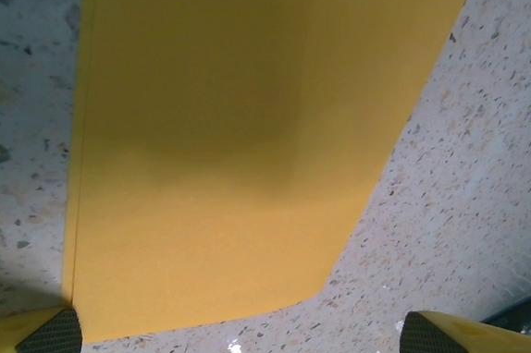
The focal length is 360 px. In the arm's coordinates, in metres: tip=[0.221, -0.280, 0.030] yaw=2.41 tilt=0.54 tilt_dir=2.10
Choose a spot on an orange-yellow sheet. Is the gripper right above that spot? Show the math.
Orange-yellow sheet: pixel (246, 99)
Where the gripper would land: (205, 271)
Gap right in the picture ≈ 0.013 m
Gap up in the picture ≈ 0.052 m
Picture right, in the arm's axes = (cos(yaw), sin(yaw)) = (cos(2.41), sin(2.41)) = (-0.744, 0.668)
Picture up, in the arm's axes = (-sin(yaw), cos(yaw)) = (-0.668, -0.744)
Move = gap right · picture right + gap up · picture up = 0.013 · (-0.744, 0.668) + 0.052 · (-0.668, -0.744) = (-0.044, -0.030) m
Target = tip + move = (0.221, -0.280) + (-0.044, -0.030) = (0.177, -0.310) m
Length of the move = √((-0.044)² + (-0.030)²) = 0.053 m
Lined up (within 0.02 m)? 0.053 ≥ 0.02, so no
